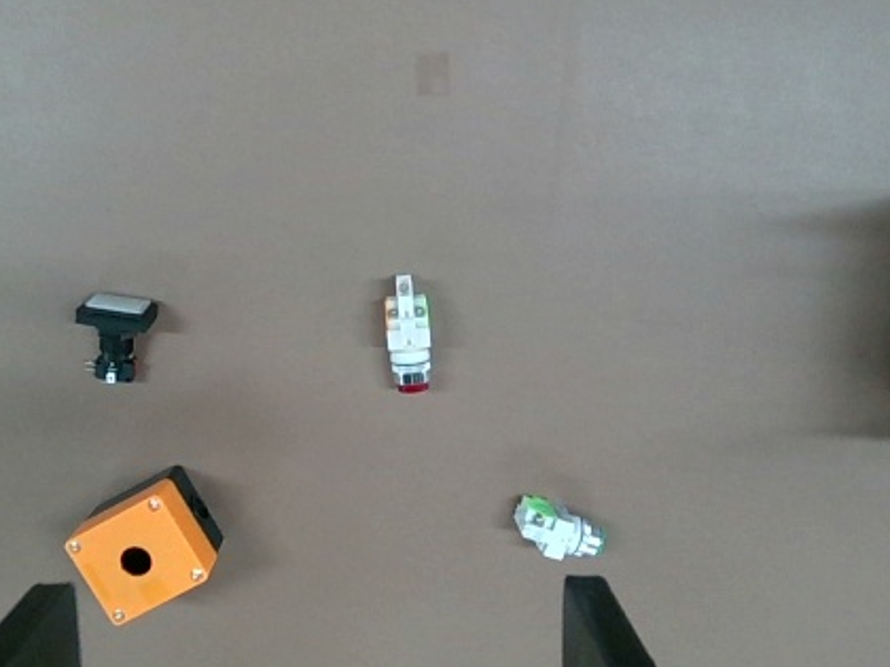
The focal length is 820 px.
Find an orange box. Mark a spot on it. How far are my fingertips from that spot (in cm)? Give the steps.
Where the fingertips would meet: pixel (325, 598), depth ~ 16.4 cm
Orange box: pixel (143, 545), depth ~ 55.9 cm
Ahead = object depth - fingertip depth = 55.9 - 16.4 = 39.5 cm
Right of the fingertips ~ -15.0 cm
Down from the fingertips ~ 11.3 cm
Distance = sqrt(ahead**2 + right**2 + down**2) = sqrt(39.5**2 + (-15.0)**2 + 11.3**2) = 43.7 cm
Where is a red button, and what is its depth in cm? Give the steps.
Pixel: (410, 337)
Opposite edges: (404, 275), (412, 389)
Apparent span = sqrt((412 - 404)**2 + (389 - 275)**2) = 114 px
Real span ~ 8.1 cm
Distance from the camera = focal length * real span / apparent span = 820 * 8.1 / 114 = 58.3 cm
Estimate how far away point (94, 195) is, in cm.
59.0
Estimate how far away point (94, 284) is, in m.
0.599
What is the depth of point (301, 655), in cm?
64.1
